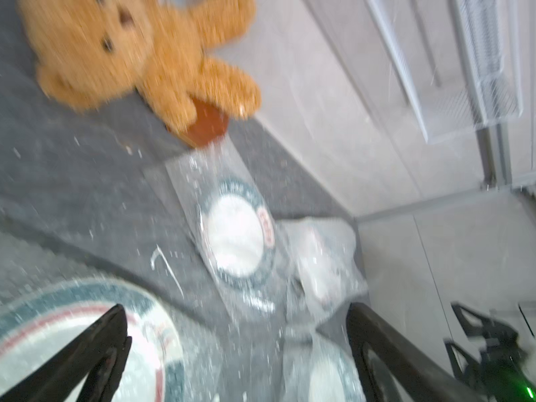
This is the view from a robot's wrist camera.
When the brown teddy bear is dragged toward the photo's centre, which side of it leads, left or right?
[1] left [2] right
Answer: [2]
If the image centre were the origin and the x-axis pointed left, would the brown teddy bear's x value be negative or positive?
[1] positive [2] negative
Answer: [1]
